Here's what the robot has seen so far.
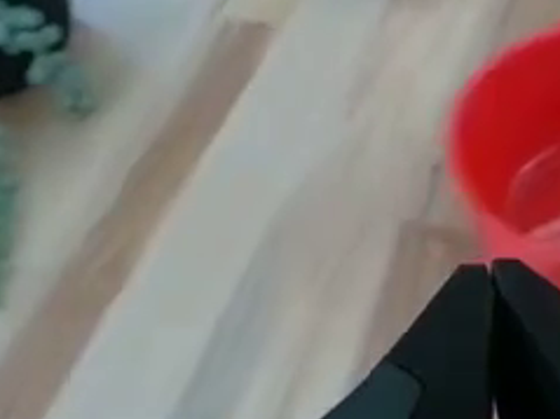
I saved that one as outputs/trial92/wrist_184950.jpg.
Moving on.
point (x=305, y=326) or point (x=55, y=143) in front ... Point (x=305, y=326)
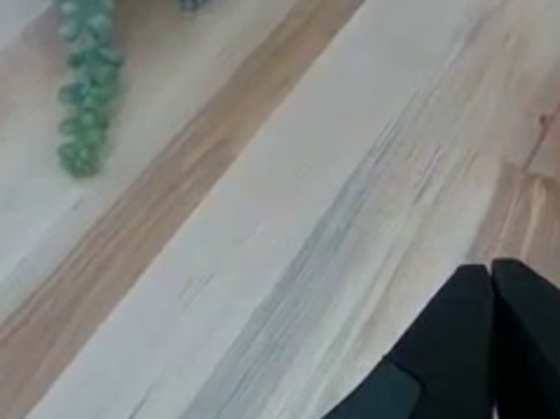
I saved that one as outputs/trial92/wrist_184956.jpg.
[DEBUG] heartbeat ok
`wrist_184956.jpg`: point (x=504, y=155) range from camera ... 27 cm
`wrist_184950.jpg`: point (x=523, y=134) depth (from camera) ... 23 cm
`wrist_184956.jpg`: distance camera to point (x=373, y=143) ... 28 cm
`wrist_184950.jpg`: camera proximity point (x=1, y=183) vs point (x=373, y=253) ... Point (x=373, y=253)
